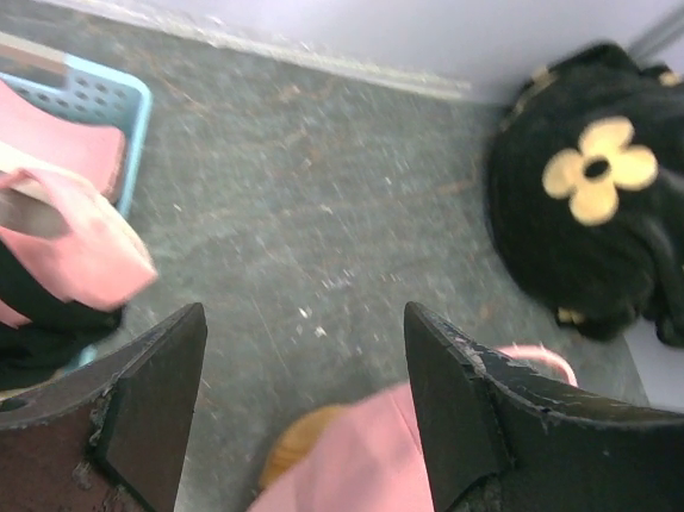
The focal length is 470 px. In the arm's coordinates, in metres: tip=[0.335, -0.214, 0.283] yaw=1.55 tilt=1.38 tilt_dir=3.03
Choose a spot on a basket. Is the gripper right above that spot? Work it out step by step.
Basket: at (76, 88)
Going straight down, the gripper lands at: (160, 421)
Offset right in the picture ≈ -0.113 m
Offset up in the picture ≈ 0.246 m
Picture right, in the arm's axes = (cos(yaw), sin(yaw)) = (cos(1.55), sin(1.55)) = (0.021, 1.000)
Picture up, in the arm's axes = (-sin(yaw), cos(yaw)) = (-1.000, 0.021)
Move = offset right × picture right + offset up × picture up = -0.113 × (0.021, 1.000) + 0.246 × (-1.000, 0.021) = (-0.248, -0.108) m
Goal = tip + move = (0.335, -0.214) + (-0.248, -0.108) = (0.087, -0.322) m
Length of the move = √((-0.248)² + (-0.108)²) = 0.270 m
Lined up (within 0.02 m)? 0.270 ≥ 0.02, so no
